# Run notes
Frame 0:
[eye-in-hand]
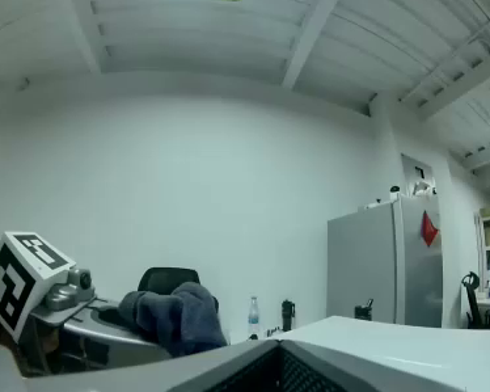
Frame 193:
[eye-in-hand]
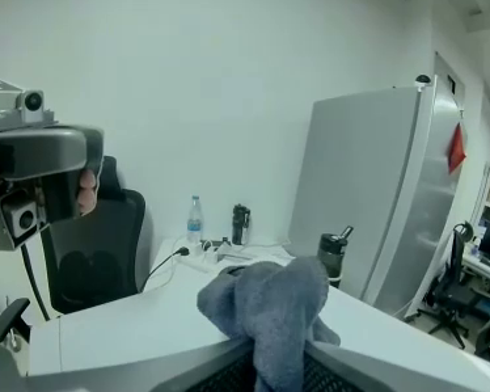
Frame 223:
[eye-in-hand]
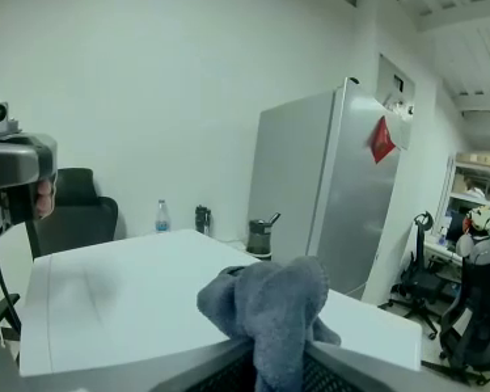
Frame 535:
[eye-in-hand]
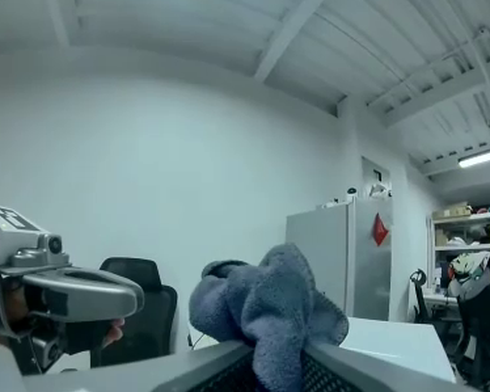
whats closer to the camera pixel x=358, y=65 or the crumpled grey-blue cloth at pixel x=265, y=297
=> The crumpled grey-blue cloth at pixel x=265, y=297 is in front.
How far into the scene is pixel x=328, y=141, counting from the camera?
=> Depth: 1.84 meters.
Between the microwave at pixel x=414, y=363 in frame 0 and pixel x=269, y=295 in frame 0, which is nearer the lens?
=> The microwave at pixel x=414, y=363 in frame 0.
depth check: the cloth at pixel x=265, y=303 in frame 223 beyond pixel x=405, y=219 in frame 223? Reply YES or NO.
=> NO.
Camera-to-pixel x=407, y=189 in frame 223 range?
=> Its depth is about 1.32 meters.
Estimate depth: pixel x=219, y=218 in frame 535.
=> Its depth is about 1.31 meters.
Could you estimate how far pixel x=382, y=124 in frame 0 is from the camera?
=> About 1.60 meters from the camera.
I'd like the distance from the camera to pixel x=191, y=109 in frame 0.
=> 1.52 meters.
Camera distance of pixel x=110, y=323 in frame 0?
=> Maybe 0.16 meters.
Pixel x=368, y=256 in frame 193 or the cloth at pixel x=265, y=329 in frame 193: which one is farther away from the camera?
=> Pixel x=368, y=256 in frame 193 is further away.
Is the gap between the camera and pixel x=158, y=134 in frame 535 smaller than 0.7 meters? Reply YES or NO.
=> NO.
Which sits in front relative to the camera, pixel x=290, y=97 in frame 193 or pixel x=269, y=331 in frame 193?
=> Pretty sure it's pixel x=269, y=331 in frame 193.
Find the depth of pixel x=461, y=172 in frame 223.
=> Pixel x=461, y=172 in frame 223 sits about 1.68 meters away.
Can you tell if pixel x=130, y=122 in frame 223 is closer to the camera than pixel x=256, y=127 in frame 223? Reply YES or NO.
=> YES.
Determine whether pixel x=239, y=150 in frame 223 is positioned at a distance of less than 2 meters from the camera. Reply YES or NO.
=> YES.
